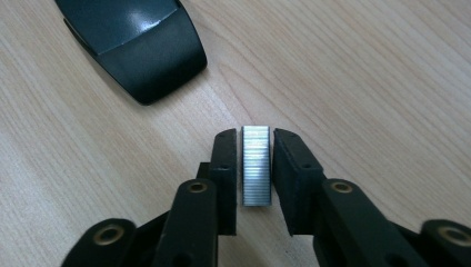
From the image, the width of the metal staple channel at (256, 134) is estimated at 0.4 inches.
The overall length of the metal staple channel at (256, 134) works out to 1.2 inches.
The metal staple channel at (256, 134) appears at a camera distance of 3.8 inches.
